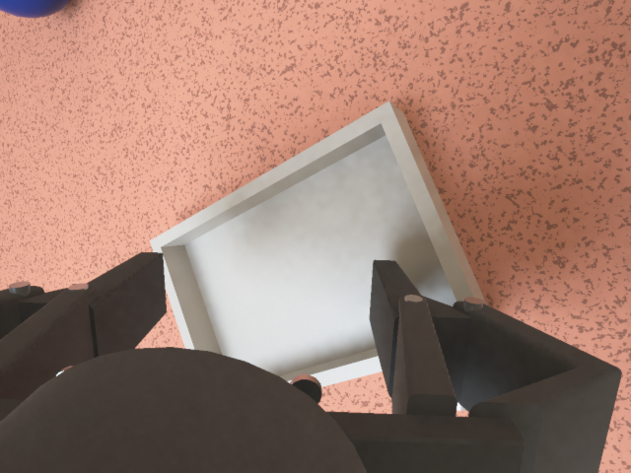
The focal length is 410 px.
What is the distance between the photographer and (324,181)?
6.55 inches

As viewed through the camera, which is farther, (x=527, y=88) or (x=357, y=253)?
(x=357, y=253)

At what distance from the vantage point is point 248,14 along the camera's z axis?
0.182 meters

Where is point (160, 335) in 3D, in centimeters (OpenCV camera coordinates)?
(-8.3, 5.3, 21.9)

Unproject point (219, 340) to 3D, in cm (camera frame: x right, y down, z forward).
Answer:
(-4.6, 5.0, 19.6)

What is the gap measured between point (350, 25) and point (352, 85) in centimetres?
2.3

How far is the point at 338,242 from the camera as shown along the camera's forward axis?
0.165 m

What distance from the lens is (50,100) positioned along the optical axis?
25.2 cm

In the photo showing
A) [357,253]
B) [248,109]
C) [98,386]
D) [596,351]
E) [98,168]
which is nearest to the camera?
[98,386]

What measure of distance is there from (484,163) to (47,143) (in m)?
0.256

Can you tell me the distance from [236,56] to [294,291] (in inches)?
4.33

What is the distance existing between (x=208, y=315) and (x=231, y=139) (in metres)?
0.085

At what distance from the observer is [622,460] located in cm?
12.8

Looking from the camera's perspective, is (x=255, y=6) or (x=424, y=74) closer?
(x=424, y=74)

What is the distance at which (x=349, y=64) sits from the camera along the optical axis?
0.162m

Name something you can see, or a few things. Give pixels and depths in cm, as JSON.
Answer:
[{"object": "tray", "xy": [314, 253], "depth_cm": 17.0}]

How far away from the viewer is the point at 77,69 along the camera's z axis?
23.9 centimetres

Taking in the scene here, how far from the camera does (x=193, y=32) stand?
197 mm
